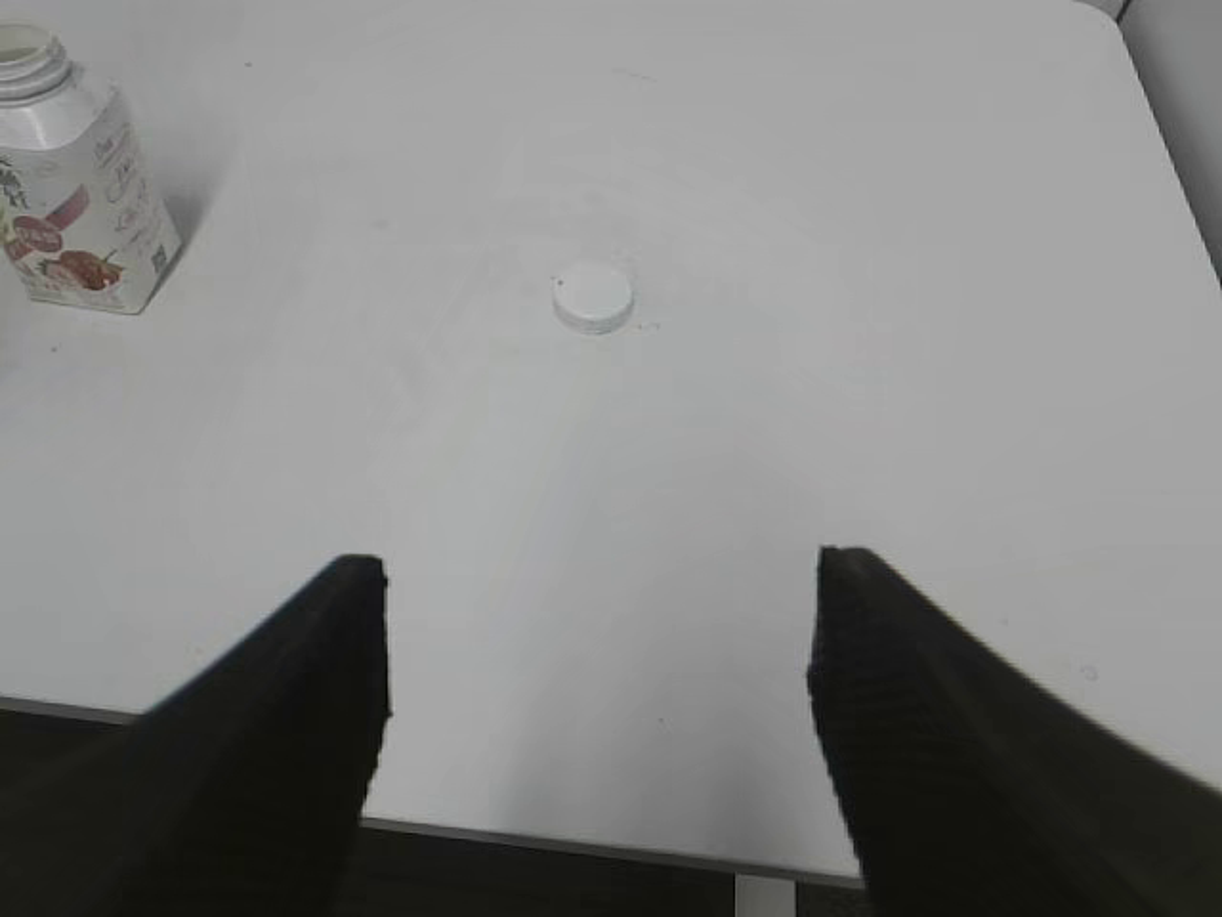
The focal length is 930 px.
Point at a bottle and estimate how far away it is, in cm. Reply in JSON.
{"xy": [86, 230], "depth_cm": 39.7}
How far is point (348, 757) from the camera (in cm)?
10.2
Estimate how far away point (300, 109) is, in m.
0.531
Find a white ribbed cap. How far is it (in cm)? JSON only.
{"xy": [35, 65], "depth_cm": 35.6}
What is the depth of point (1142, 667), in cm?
35.8
